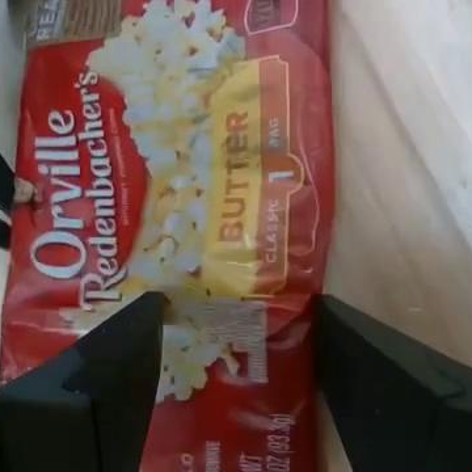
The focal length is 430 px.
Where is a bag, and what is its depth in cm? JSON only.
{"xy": [176, 168], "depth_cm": 10.8}
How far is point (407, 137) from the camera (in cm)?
10.5
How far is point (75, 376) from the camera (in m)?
0.064
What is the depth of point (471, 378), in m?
0.063
